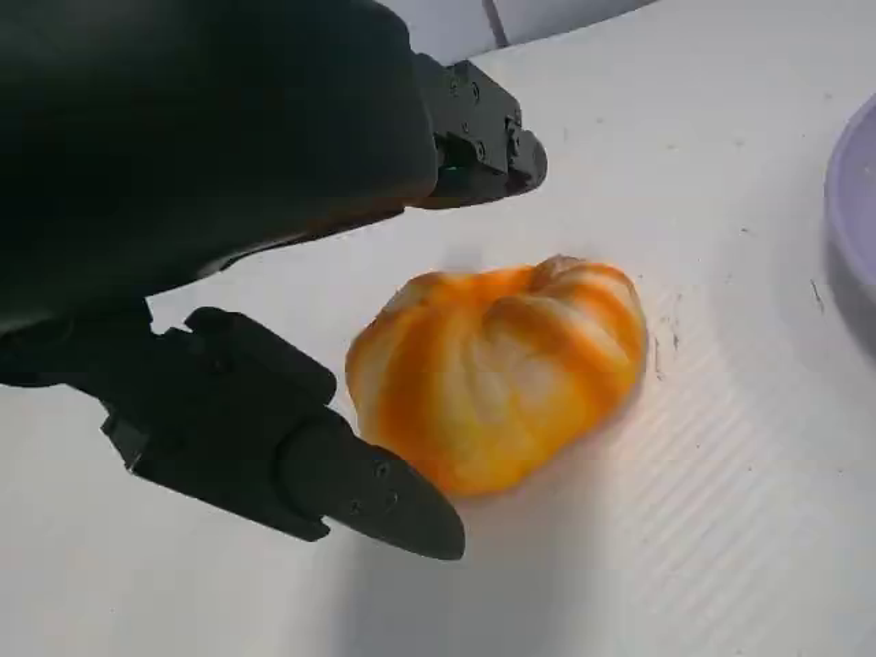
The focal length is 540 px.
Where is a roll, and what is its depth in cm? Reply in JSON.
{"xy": [507, 371], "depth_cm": 16.5}
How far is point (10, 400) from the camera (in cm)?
41.7
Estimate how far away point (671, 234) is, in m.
0.236
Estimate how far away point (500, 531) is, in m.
0.179
